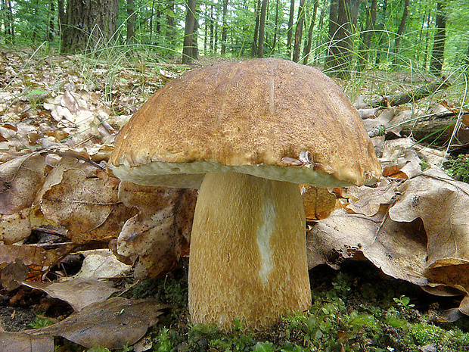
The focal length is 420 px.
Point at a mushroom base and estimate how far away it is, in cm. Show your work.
Position in the image: (246, 251)
Endpoints: (243, 325), (251, 176)
Apparent size = √((251 - 243)² + (325 - 176)²) = 149 px
Physical size ≈ 7.8 cm
Distance = focal length · physical size / apparent size = 420 · 7.8 / 149 = 22.0 cm
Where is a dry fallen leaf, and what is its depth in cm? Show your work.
Position in the image: (107, 322)
Endpoints: (32, 333), (166, 307)
Apparent size = √((166 - 32)² + (333 - 307)²) = 136 px
Physical size ≈ 7.2 cm
Distance = focal length · physical size / apparent size = 420 · 7.2 / 136 = 22.2 cm
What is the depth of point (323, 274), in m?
0.276
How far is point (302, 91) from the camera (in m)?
0.191
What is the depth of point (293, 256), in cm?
22.5
